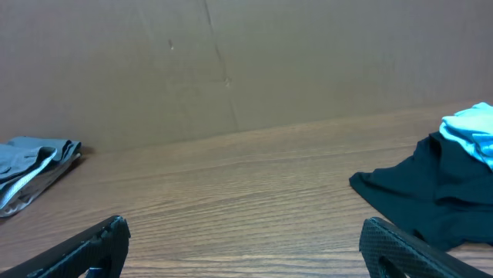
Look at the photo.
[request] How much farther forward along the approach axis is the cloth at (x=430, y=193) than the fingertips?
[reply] Approximately 19.6 centimeters
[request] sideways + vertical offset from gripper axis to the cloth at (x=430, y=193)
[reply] 24.4 centimeters right, then 13.0 centimeters down
